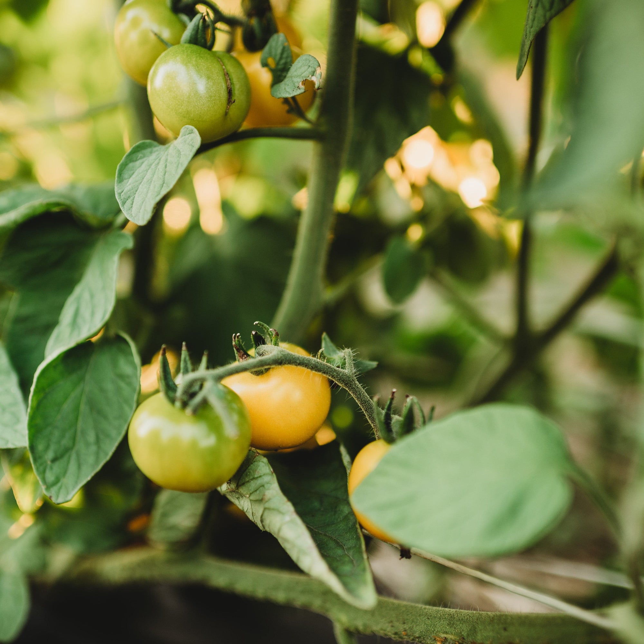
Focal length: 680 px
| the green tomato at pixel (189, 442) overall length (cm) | 3.9 |
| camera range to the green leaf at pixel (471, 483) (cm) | 19.7 |
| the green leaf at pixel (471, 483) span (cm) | 6.4 |
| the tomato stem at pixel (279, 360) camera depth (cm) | 23.8 |
